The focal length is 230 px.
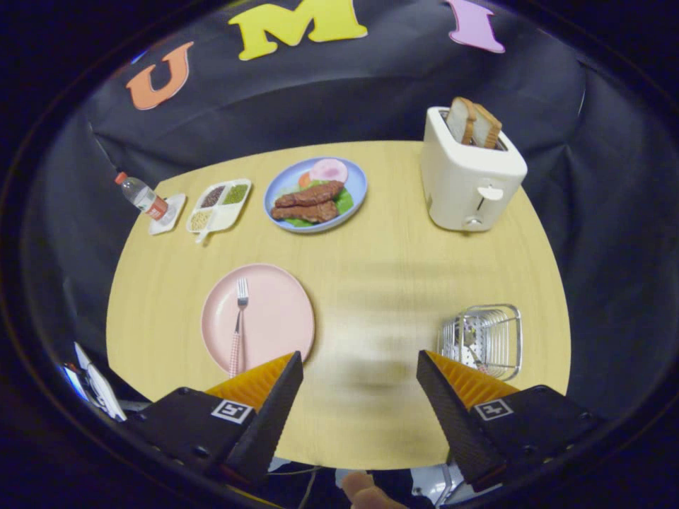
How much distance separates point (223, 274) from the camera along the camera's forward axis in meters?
0.392

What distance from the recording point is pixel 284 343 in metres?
0.308

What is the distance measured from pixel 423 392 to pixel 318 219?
0.347 metres

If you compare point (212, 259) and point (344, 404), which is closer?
point (344, 404)

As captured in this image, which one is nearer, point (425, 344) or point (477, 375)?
point (477, 375)

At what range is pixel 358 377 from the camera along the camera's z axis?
27.1 centimetres

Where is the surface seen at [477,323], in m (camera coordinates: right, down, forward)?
(0.195, 0.114, 0.268)

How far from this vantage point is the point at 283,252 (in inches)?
15.57

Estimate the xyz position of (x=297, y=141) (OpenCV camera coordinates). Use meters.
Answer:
(-0.147, -0.418, 0.647)

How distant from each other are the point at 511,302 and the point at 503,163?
246mm

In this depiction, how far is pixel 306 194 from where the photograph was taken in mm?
403

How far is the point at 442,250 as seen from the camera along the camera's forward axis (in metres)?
0.351

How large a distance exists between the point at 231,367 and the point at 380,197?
1.412 ft

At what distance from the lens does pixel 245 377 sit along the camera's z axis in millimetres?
99

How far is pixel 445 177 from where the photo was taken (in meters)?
0.272

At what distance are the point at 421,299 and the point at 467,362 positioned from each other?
131 mm

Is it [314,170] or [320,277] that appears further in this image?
[314,170]
